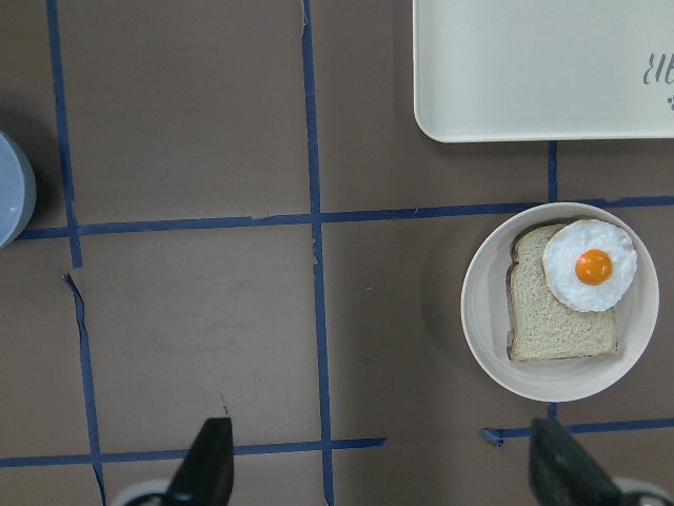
need to line the fingers up with the plate at (562, 380), which way, left or right?
Right
need to line the fingers up with the bread at (549, 331), which way, left or right?
Right
How far off is the plate at (562, 380) from whoever took this picture in inches?
19.7 inches
remaining gripper advance to the bread at (549, 331) in inches?
12.8 inches
